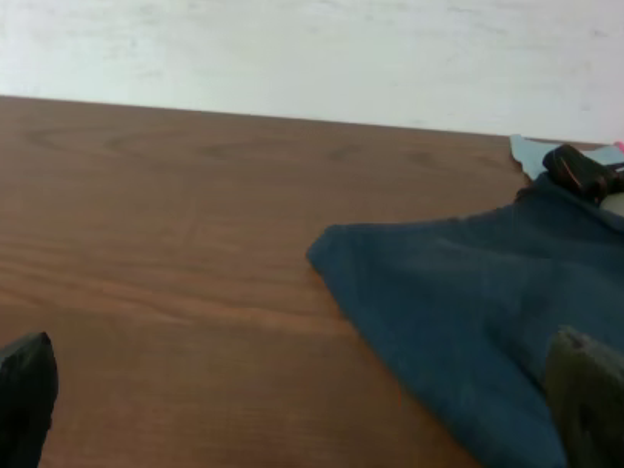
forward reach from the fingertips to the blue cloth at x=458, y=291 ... 197 millimetres.
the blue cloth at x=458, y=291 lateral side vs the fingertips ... Right.
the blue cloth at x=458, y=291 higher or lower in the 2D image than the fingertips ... Higher.
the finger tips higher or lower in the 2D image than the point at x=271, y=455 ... Higher.
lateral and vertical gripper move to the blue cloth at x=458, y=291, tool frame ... 106 millimetres right, 125 millimetres down.
